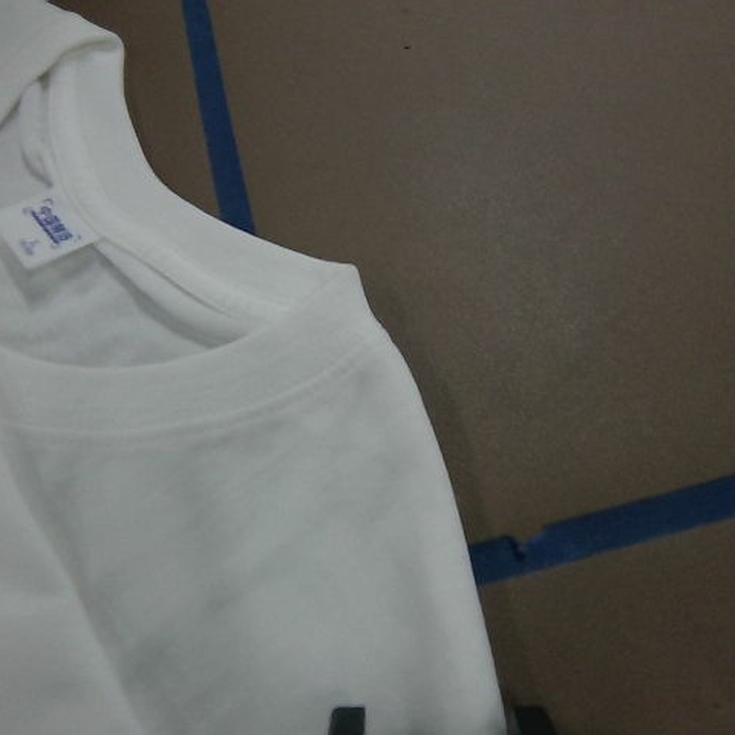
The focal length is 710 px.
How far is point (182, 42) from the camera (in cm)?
27.2
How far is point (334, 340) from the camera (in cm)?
19.7
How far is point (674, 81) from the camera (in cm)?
24.6
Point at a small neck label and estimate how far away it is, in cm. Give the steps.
Position in the image: (40, 228)
Edges: (8, 243), (75, 213)
Apparent size = √((75 − 8)² + (243 − 213)²) = 73 px
True size ≈ 2.3 cm
Distance from the camera = focal length × true size ÷ apparent size = 710 × 2.3 ÷ 73 = 22.4 cm
